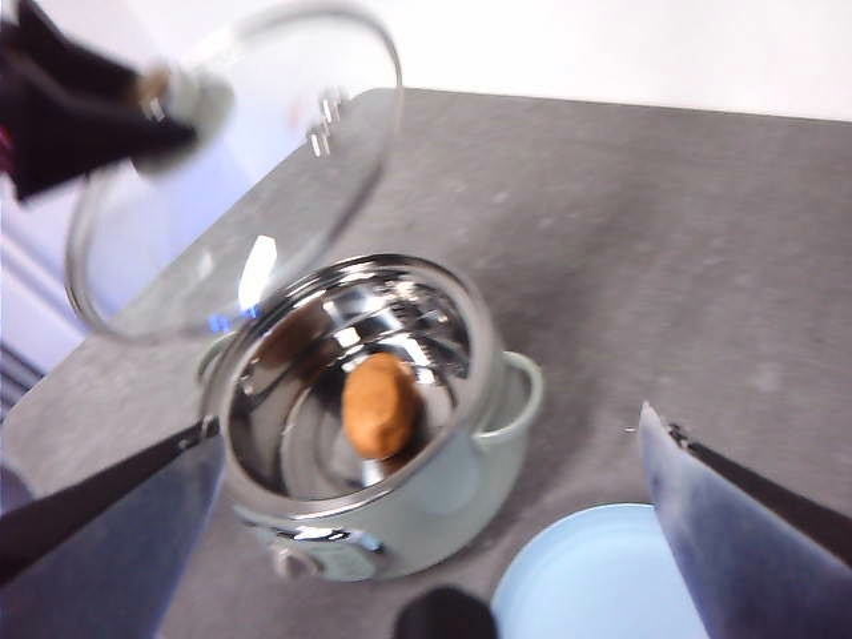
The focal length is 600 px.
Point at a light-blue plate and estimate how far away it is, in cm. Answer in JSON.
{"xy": [599, 578], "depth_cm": 42.3}
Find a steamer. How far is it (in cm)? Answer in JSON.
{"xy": [361, 426], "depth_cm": 45.1}
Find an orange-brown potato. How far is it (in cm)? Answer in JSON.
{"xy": [381, 404], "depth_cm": 45.5}
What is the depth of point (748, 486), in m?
0.099
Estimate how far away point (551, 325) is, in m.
0.586
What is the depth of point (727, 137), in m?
0.676
